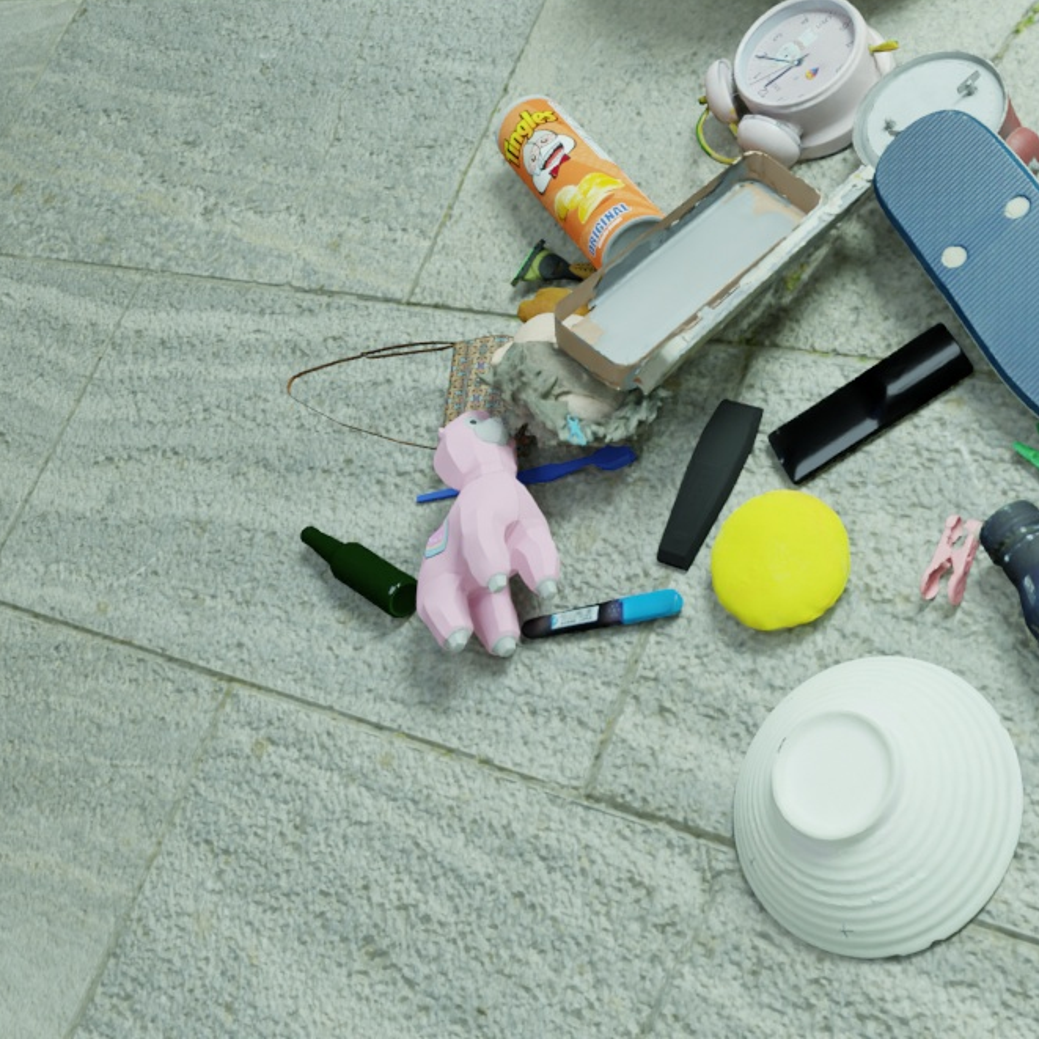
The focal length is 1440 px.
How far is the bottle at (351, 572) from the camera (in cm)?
107.2
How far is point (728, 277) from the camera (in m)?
0.917
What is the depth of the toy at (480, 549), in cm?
99.4
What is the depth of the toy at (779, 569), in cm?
91.7
